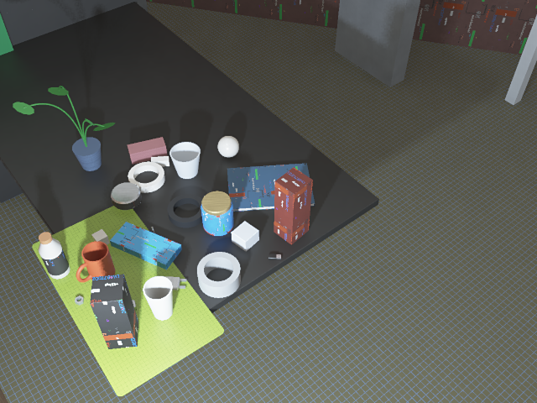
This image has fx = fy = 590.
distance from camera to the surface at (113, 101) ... 2.04 metres.
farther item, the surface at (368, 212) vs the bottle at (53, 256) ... The surface at (368, 212).
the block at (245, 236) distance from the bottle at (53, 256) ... 0.49 metres.
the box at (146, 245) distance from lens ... 1.59 metres.
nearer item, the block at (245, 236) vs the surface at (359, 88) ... The block at (245, 236).
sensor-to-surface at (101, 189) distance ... 1.77 metres.
